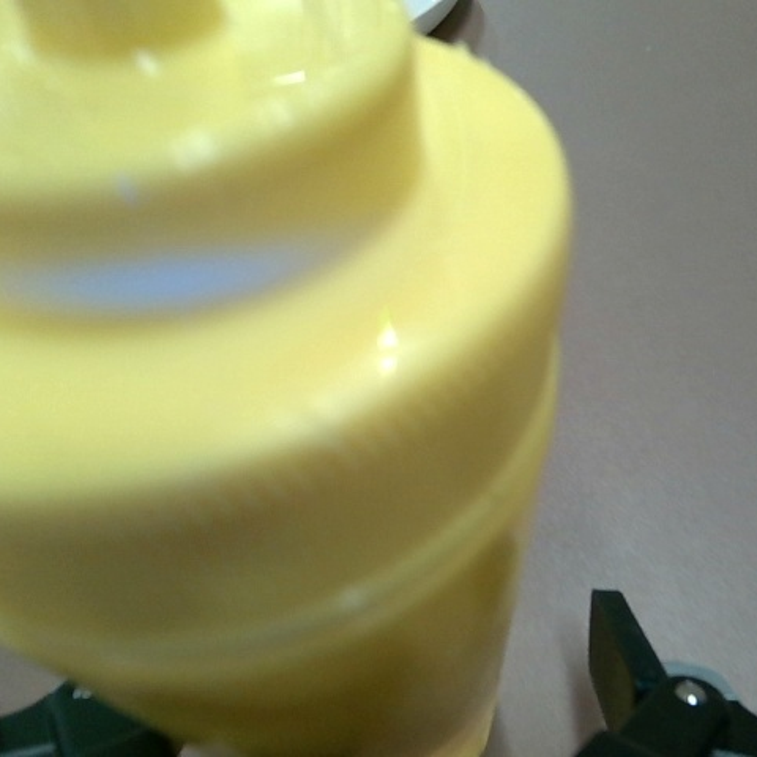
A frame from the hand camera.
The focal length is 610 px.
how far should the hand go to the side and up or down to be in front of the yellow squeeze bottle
43 mm to the left; 99 mm up
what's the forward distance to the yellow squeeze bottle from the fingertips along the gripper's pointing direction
approximately 12 mm
